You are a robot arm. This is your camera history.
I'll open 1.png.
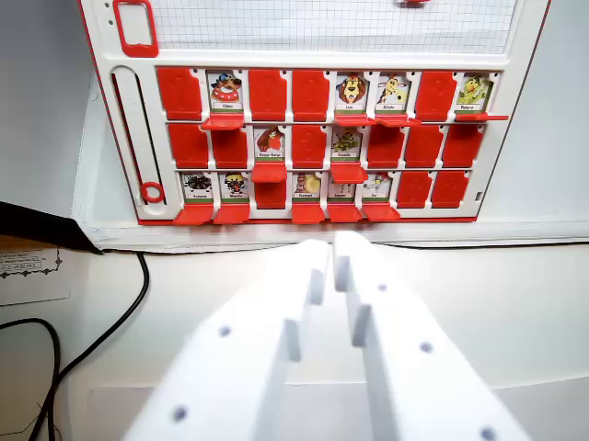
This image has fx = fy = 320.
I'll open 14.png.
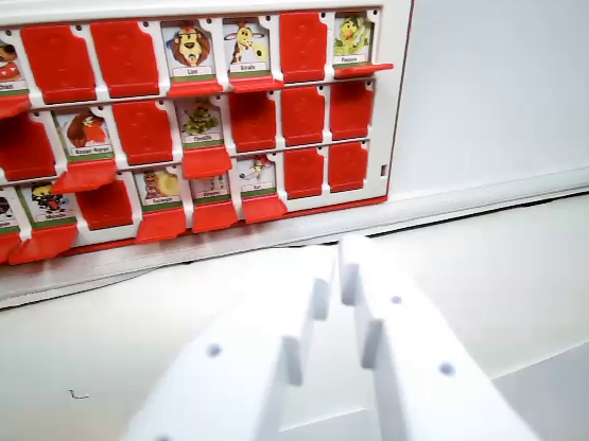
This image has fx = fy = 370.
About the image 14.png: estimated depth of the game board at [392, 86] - 23.2 cm
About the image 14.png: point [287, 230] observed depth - 27.1 cm
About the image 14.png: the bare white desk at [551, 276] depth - 31.1 cm
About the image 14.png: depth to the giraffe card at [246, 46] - 20.5 cm
